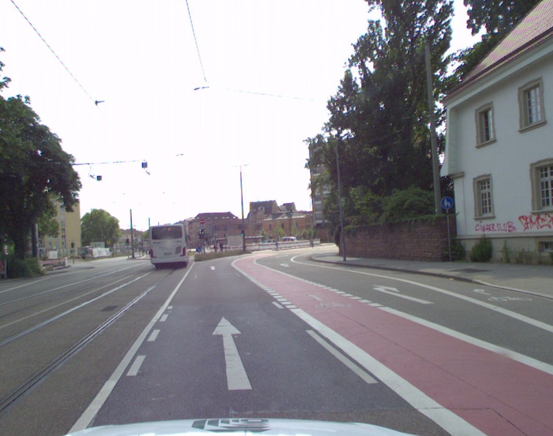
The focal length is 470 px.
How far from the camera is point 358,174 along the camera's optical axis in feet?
123

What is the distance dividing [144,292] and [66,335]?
7893 millimetres

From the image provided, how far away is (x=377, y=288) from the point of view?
46.6ft

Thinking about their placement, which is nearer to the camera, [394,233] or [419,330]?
[419,330]

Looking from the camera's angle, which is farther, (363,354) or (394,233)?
(394,233)

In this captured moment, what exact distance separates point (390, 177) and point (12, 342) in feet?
111

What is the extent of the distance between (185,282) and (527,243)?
45.3 feet

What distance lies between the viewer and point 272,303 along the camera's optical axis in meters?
11.5

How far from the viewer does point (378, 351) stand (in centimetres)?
640

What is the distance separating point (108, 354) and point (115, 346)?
18.9 inches

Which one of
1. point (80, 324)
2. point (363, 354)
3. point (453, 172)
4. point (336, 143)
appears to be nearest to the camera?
point (363, 354)

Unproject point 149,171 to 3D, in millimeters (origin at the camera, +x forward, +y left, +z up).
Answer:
(23559, 6655, 2344)

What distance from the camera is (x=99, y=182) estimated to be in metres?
26.0

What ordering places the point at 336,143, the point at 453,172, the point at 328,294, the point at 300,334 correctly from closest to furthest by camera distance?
1. the point at 300,334
2. the point at 328,294
3. the point at 453,172
4. the point at 336,143

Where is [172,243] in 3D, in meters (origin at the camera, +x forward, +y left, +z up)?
(32.84, 7.57, -1.83)

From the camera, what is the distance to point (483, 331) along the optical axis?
7.64m

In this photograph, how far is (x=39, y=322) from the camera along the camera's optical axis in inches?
383

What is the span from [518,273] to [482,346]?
10.7m

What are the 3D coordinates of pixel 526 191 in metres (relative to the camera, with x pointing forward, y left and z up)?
(19.91, -9.65, 0.99)

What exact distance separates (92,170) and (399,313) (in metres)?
20.0

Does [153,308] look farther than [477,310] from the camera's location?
Yes

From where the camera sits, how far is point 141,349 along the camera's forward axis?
663 cm

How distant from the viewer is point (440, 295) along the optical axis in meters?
12.0
